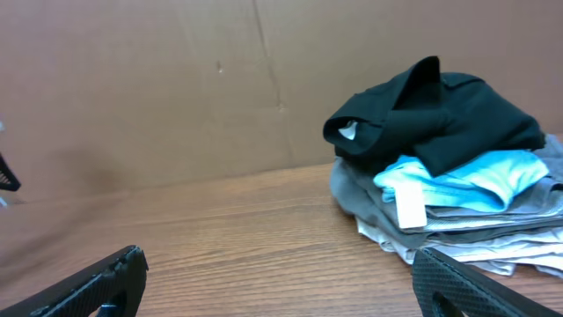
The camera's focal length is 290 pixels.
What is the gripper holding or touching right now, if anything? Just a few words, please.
Nothing, it looks empty.
Of the point at x=433, y=289 and the point at x=291, y=169, which lies nearer to the camera?
The point at x=433, y=289.
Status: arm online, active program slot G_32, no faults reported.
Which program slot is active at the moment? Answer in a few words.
Slot G_32
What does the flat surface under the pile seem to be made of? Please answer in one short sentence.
It seems to be made of wood.
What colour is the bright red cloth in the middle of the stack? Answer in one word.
Blue
